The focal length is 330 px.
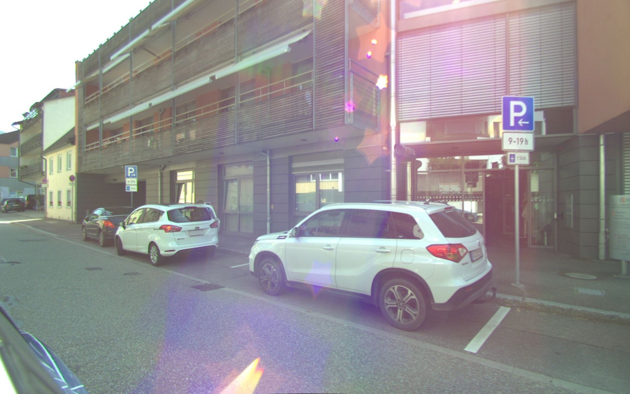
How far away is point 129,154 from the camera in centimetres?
2024

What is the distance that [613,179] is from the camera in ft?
25.0

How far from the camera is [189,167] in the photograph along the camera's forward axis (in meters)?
15.6

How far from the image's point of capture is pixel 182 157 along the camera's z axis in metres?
13.6

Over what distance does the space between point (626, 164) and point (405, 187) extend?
199 inches

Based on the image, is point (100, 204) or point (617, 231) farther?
point (100, 204)

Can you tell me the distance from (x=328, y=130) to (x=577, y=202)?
641 cm

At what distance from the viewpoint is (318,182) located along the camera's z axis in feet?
35.6

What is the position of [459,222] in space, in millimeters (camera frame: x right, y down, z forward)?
(1952, 339, 4284)

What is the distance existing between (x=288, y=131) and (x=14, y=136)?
60440mm

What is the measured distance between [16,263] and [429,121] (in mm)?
11496

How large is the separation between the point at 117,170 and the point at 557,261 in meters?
20.2

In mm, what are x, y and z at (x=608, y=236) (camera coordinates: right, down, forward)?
(6864, 911, 7529)

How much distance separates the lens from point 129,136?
2025 cm

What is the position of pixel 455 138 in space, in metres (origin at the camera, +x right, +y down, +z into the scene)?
(4.02, -1.53, 9.04)

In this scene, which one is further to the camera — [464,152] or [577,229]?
[464,152]

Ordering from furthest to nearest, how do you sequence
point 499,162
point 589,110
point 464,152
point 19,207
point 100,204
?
point 19,207 > point 100,204 > point 499,162 > point 464,152 > point 589,110

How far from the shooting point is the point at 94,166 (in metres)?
19.7

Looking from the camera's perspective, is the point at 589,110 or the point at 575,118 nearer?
the point at 589,110

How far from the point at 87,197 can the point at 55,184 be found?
5.26 metres

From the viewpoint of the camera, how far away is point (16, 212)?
3714 centimetres

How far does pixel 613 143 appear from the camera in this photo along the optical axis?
7.65m

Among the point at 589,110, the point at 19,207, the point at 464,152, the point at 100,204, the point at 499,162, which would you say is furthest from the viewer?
the point at 19,207
